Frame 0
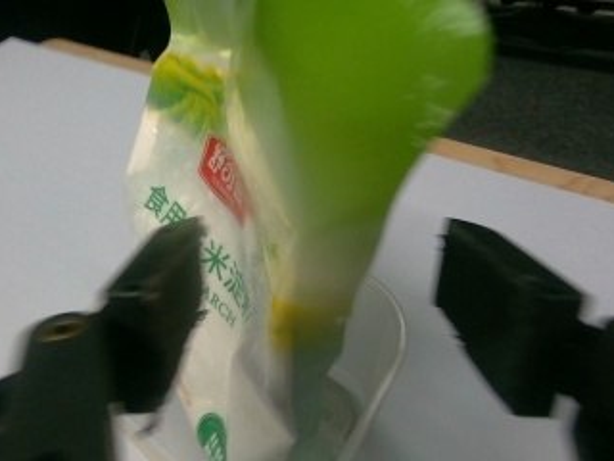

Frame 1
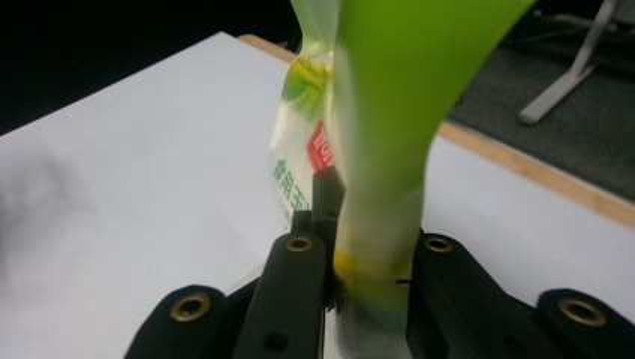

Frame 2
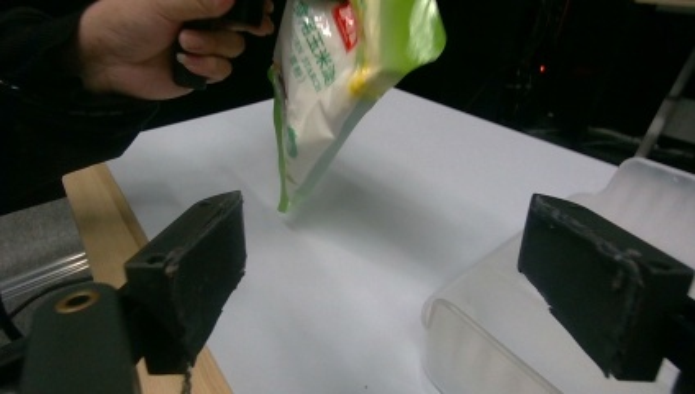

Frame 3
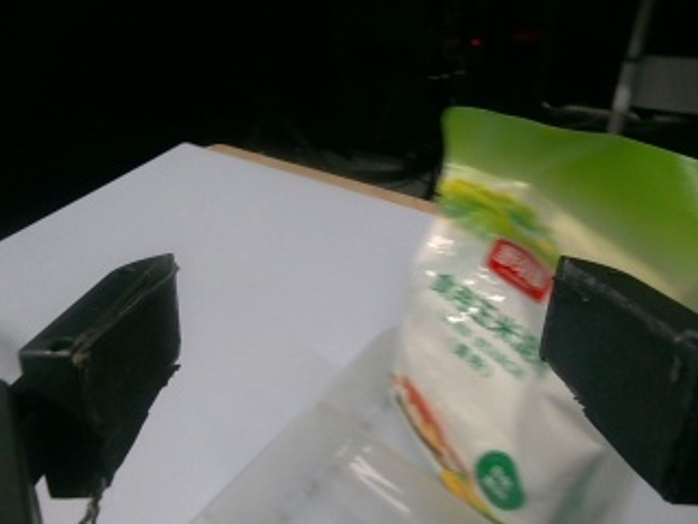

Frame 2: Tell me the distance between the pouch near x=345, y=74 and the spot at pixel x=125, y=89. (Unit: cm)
16.5 centimeters.
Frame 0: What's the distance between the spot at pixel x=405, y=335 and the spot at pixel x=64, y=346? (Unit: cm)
19.9 centimeters.
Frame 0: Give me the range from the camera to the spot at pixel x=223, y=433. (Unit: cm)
13.8 centimeters.
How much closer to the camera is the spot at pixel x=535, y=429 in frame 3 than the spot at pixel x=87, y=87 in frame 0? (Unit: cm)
25.2 centimeters.
